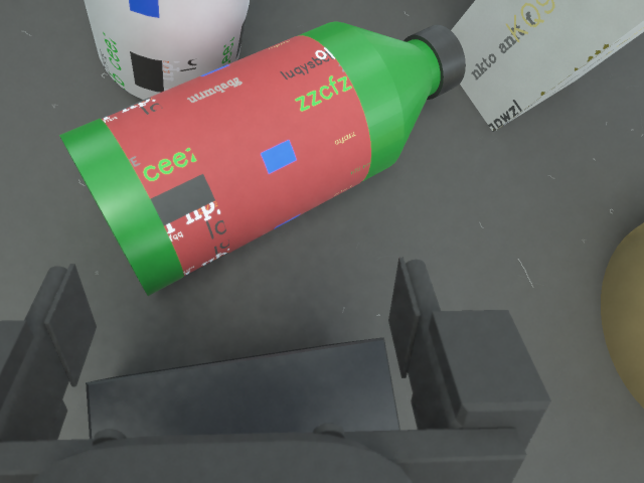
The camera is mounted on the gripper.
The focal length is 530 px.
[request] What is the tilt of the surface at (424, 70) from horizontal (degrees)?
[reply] 38 degrees
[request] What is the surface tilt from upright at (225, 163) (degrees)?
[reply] 71 degrees
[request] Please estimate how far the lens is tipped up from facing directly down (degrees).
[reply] 20 degrees
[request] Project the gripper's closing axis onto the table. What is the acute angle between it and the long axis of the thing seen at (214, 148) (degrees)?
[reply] 30 degrees
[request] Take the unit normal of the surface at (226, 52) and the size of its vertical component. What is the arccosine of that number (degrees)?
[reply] 90 degrees
